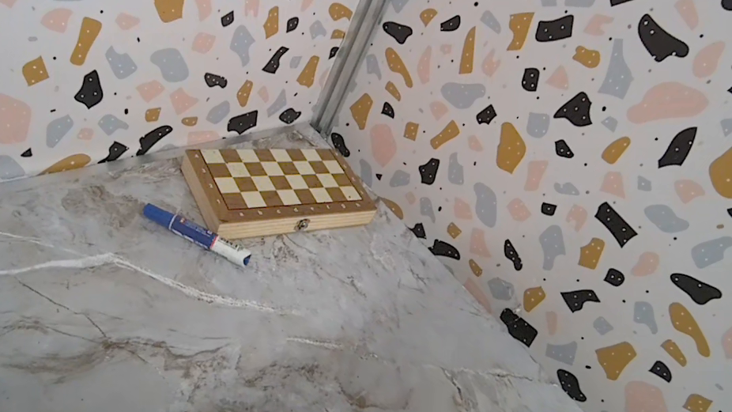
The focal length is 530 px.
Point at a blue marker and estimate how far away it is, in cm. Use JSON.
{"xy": [190, 231], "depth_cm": 59.5}
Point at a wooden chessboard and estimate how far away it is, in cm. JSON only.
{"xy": [258, 191], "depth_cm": 65.8}
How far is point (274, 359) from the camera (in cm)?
54.5
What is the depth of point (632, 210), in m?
0.657
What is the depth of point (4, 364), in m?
0.440
